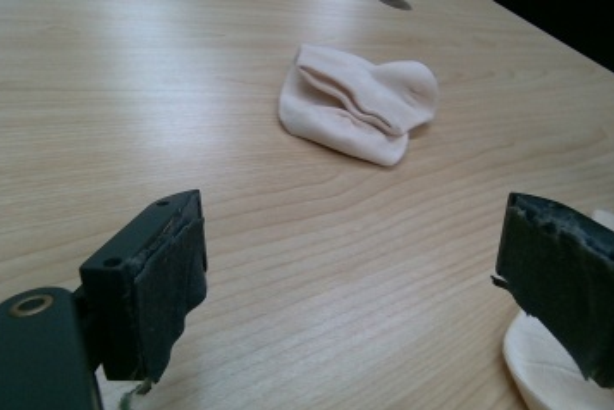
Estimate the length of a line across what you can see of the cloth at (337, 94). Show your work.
Actual size ≈ 9.5 cm
Endpoints: (285, 78), (425, 121)
Apparent size = √((425 − 285)² + (121 − 78)²) = 146 px
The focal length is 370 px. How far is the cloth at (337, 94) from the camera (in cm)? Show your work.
Depth = focal length × actual size ÷ apparent size = 370 × 9.5 ÷ 146 = 24.1 cm
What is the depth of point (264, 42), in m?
0.279
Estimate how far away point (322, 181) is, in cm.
18.8
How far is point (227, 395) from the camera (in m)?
0.111
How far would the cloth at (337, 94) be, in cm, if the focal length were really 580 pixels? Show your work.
Depth = focal length × actual size ÷ apparent size = 580 × 9.5 ÷ 146 = 37.7 cm
